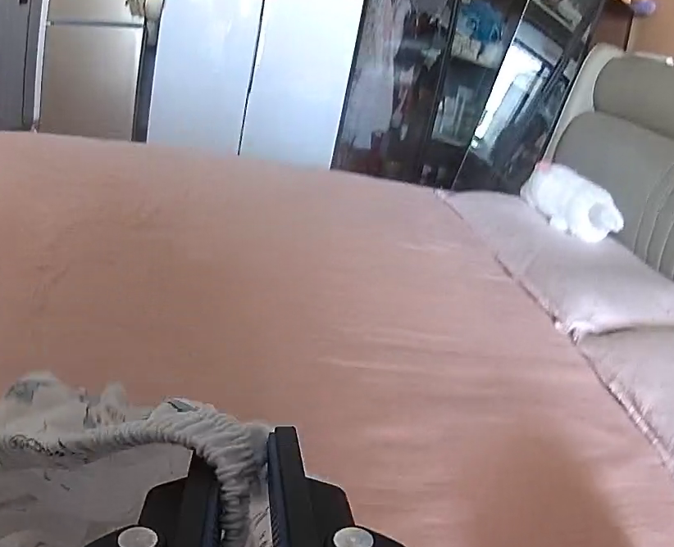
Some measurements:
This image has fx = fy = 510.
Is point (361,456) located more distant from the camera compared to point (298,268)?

No.

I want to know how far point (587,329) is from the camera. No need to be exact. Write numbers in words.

Thirty inches.

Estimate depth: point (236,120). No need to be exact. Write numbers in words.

Seventy-three inches.

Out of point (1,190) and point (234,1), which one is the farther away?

Point (234,1).

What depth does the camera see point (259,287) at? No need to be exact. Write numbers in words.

Twenty-six inches.

